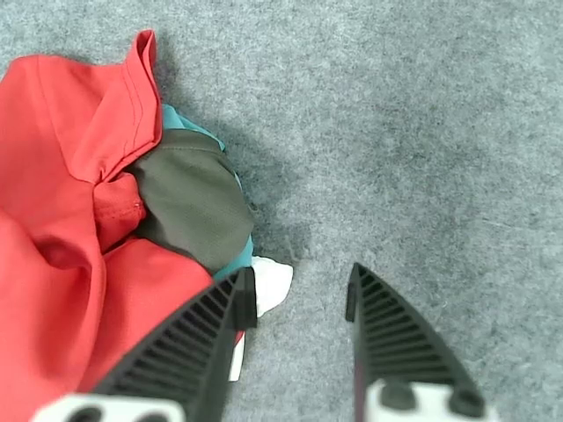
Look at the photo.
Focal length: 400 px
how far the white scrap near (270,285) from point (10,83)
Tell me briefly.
Best guess: 0.212 m.

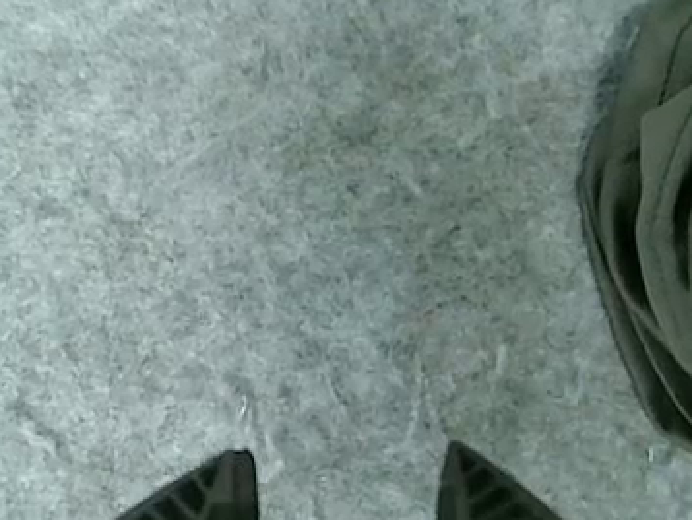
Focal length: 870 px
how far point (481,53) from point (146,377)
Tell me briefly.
Best guess: 0.125 m.

